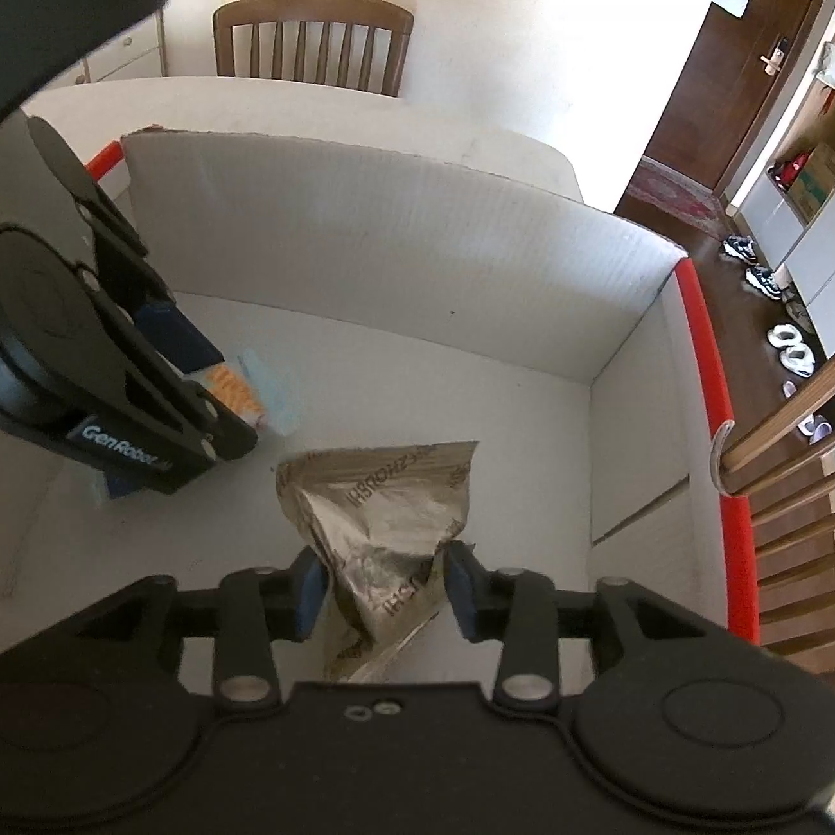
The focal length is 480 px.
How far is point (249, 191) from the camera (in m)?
0.198
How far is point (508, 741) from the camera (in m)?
0.046
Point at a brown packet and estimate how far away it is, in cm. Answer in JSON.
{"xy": [375, 514], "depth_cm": 14.1}
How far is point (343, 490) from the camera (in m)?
0.141
